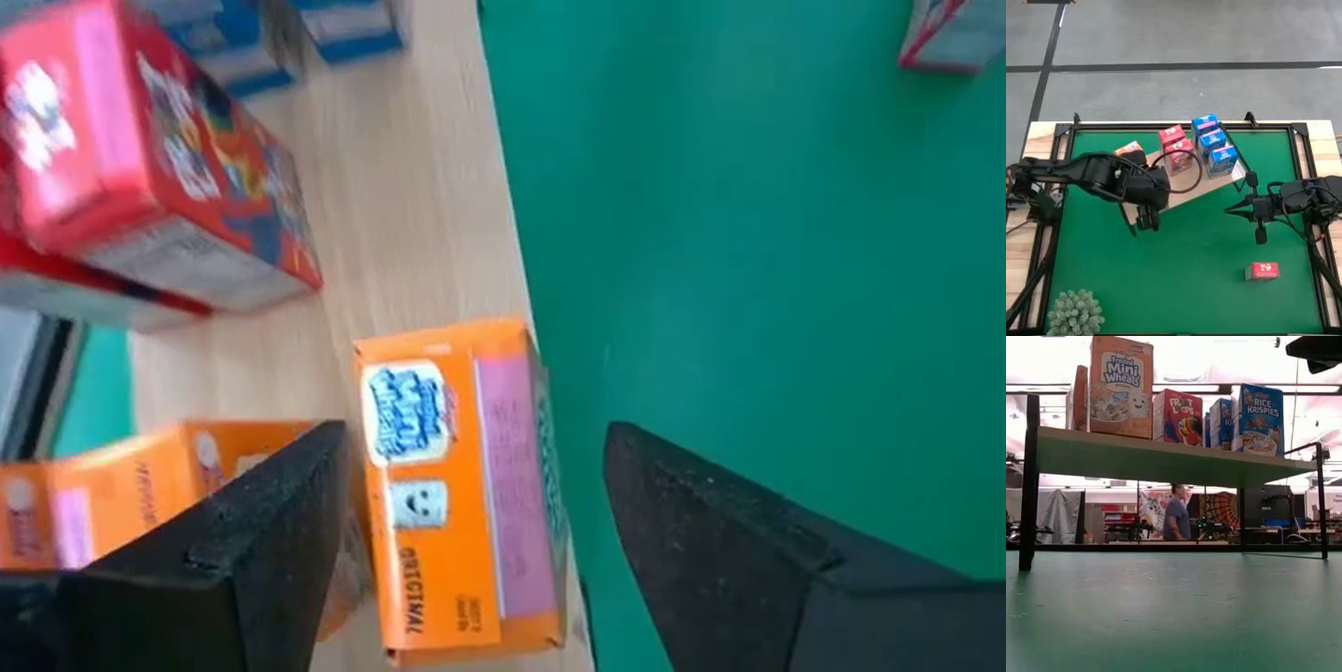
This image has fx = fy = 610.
Operator: closest to fingertips? the orange box near (456,474) / the red boxes near (102,168)
Robot: the orange box
